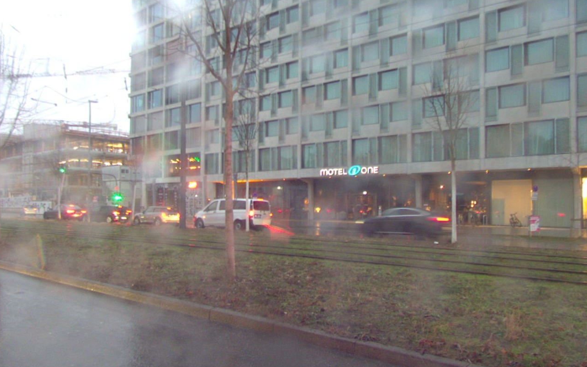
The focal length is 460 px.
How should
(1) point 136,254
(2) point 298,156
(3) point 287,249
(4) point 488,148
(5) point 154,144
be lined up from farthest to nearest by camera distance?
(5) point 154,144
(2) point 298,156
(4) point 488,148
(3) point 287,249
(1) point 136,254

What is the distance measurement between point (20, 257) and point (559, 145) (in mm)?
33431

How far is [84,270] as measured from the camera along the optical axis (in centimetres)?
858

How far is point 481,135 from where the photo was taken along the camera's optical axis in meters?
36.0

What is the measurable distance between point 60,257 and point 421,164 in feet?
106

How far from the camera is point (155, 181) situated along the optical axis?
212 ft

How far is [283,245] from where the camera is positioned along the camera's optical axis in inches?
571

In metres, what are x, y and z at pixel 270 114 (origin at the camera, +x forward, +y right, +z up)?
(48.98, -2.46, 7.13)

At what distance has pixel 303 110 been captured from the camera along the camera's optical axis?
46.4m

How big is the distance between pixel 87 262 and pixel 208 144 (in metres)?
45.7

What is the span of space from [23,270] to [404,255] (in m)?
8.83

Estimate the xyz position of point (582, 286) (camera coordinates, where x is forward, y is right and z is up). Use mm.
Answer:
(7422, 4448, -1545)

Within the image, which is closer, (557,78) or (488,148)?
(557,78)

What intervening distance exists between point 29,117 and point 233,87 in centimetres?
964

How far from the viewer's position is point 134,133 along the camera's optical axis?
68.1m

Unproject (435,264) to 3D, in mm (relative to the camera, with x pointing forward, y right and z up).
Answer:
(9855, 2955, -1655)

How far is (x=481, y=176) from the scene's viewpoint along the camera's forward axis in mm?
38013

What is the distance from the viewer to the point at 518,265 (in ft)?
33.2

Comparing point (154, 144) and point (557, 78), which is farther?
point (154, 144)

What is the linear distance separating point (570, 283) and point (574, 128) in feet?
95.7

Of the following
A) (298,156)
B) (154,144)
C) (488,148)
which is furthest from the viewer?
(154,144)

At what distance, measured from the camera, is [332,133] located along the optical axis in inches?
1739

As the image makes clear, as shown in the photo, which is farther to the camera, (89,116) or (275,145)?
(275,145)
